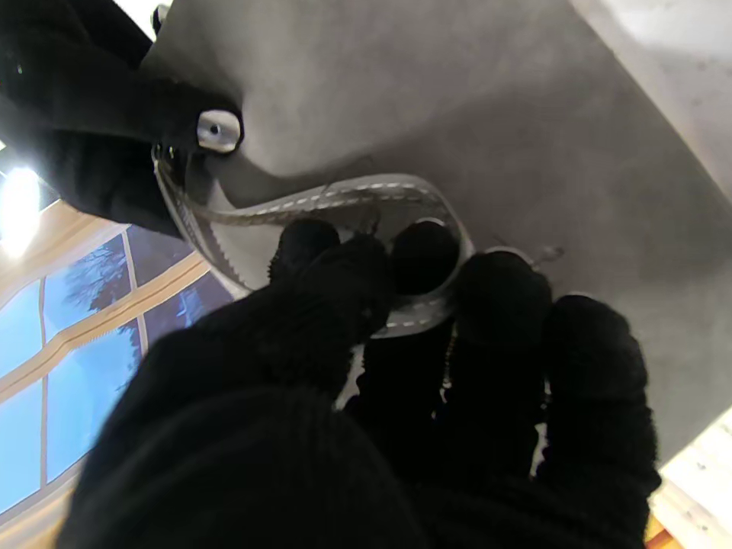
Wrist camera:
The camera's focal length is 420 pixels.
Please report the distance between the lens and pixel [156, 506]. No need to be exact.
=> 49 millimetres from the camera.
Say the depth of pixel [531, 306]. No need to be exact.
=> Depth: 98 millimetres.
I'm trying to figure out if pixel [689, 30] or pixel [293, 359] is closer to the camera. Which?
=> It's pixel [293, 359].
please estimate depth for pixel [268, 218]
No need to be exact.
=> Estimated at 157 millimetres.
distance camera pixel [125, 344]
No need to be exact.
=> Looks like 703 millimetres.
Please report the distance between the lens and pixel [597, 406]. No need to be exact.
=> 103 millimetres from the camera.
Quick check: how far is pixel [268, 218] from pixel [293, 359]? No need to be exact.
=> It comes to 95 millimetres.
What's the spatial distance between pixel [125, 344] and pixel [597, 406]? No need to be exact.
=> Roughly 773 millimetres in a straight line.
